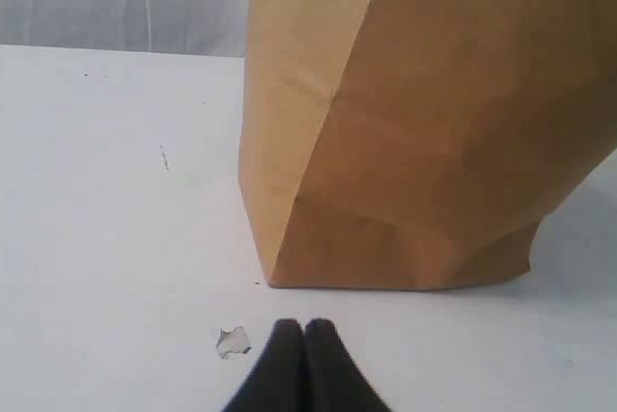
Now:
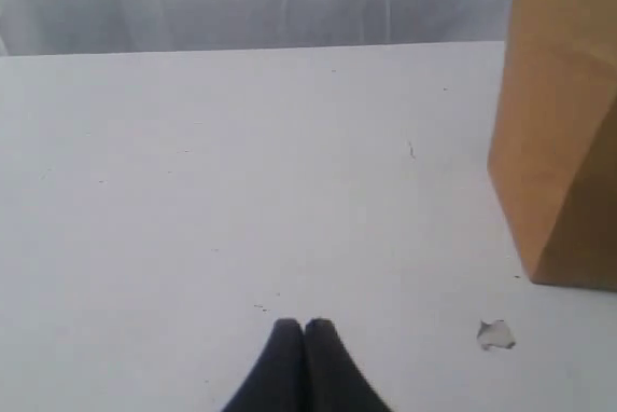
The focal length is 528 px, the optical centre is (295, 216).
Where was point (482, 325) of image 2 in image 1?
[222, 334]
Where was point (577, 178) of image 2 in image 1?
[299, 192]
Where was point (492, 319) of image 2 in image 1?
[232, 327]
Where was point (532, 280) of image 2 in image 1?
[270, 285]
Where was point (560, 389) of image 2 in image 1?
hidden
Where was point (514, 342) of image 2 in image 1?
[250, 346]
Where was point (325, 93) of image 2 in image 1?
[76, 96]
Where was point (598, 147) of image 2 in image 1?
[313, 164]
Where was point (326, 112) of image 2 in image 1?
[75, 117]
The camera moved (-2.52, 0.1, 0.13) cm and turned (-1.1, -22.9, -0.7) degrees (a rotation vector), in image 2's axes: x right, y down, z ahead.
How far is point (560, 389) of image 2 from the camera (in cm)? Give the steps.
Match in image 1: hidden, so can't triangulate
Depth by eye ≈ 26.8 cm
